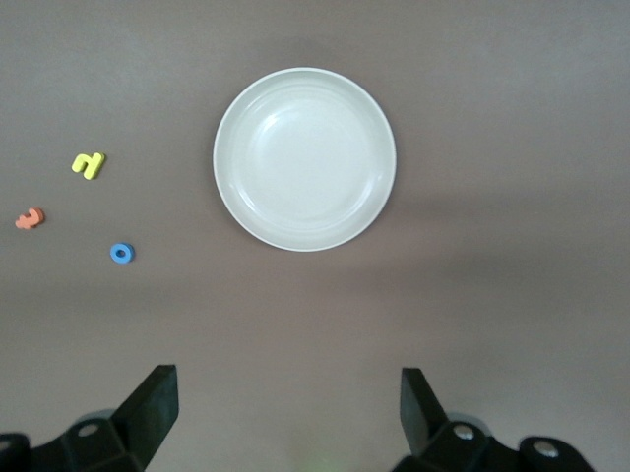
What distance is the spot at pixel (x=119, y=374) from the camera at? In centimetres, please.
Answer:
51.6
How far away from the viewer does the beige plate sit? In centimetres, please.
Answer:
43.5
